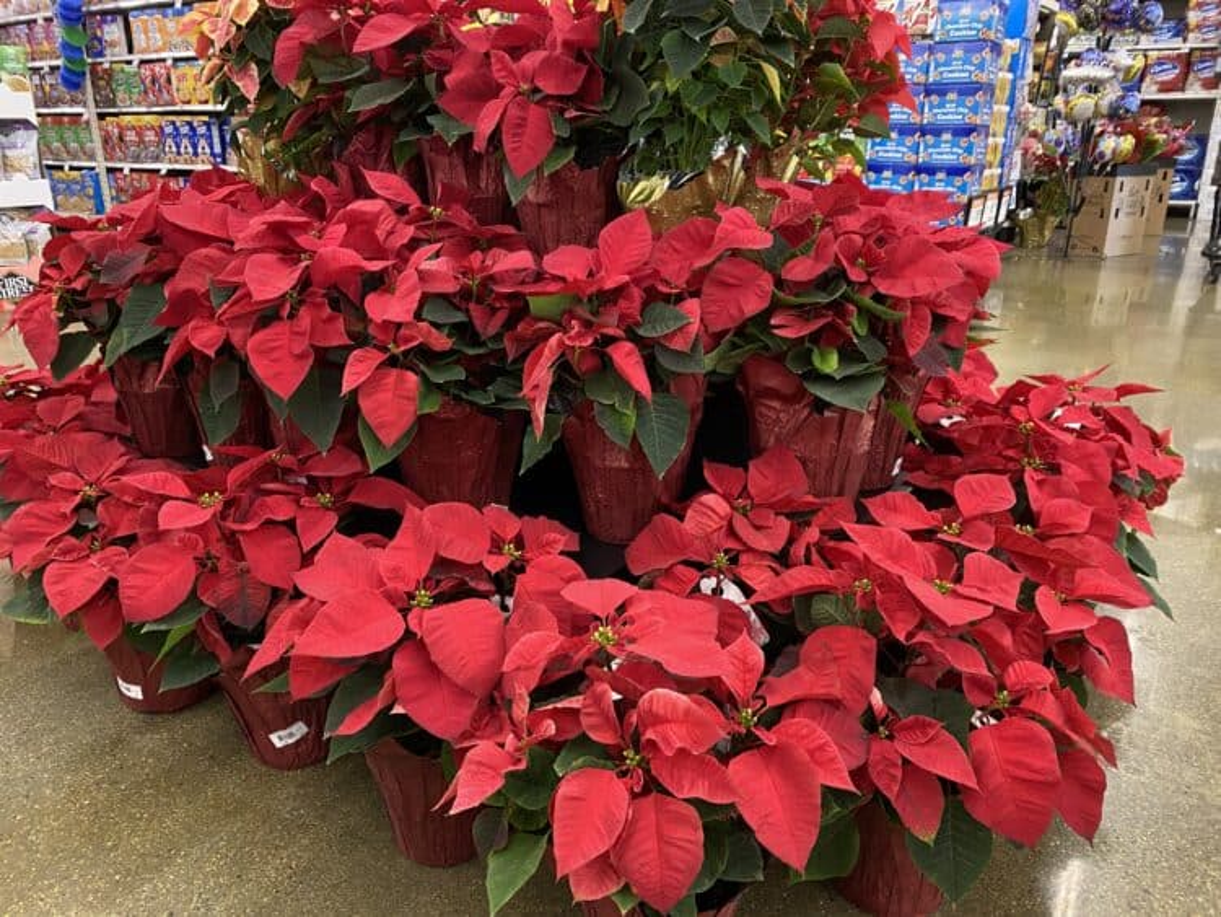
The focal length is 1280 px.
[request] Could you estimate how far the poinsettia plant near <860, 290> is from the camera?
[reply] Approx. 1.58 m
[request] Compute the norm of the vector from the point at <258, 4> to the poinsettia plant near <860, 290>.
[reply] Approx. 0.85 m
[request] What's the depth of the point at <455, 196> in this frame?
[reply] Approx. 1.66 m
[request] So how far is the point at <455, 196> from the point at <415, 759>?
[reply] Approx. 0.72 m
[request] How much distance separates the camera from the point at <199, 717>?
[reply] Approx. 1.78 m
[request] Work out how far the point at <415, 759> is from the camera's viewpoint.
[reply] Approx. 1.58 m
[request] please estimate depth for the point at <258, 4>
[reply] Approx. 1.64 m
